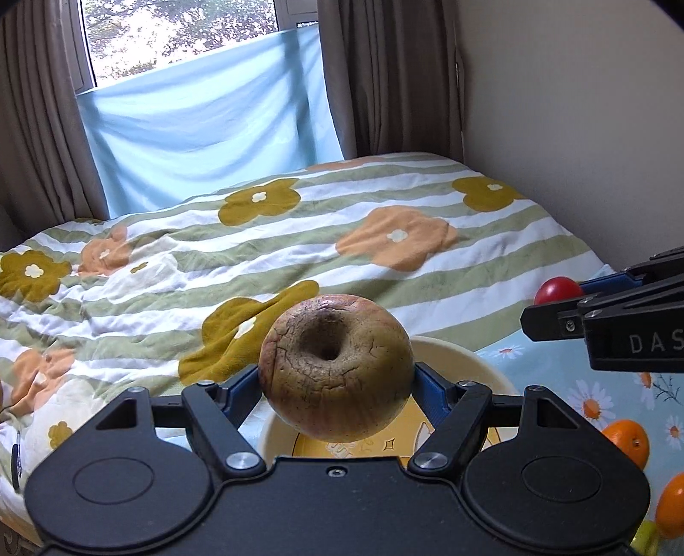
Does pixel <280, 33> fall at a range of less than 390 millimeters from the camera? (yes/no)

No.

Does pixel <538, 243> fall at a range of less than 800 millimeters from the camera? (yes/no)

Yes.

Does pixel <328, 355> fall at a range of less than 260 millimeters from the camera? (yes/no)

Yes.

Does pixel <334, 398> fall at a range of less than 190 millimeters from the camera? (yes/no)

Yes.

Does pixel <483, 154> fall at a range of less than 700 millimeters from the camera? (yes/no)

No.

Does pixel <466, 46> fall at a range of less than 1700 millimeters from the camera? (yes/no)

Yes.

